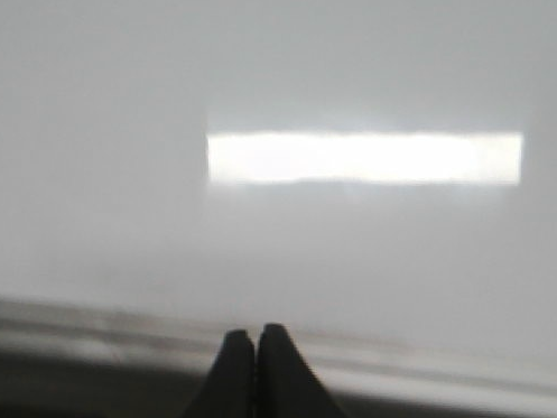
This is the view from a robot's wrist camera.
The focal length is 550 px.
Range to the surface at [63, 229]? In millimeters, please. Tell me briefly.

The surface at [63, 229] is at a depth of 214 mm.

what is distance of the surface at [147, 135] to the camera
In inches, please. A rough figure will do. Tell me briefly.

From the lens, the surface at [147, 135] is about 9 in away.

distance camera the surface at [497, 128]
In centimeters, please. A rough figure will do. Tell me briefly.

Measured from the camera, the surface at [497, 128] is 22 cm away.

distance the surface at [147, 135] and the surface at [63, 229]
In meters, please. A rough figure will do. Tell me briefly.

As the crow flies, the surface at [147, 135] to the surface at [63, 229] is 0.05 m.

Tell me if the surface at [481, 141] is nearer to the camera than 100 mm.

no

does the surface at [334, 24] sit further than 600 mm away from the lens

no

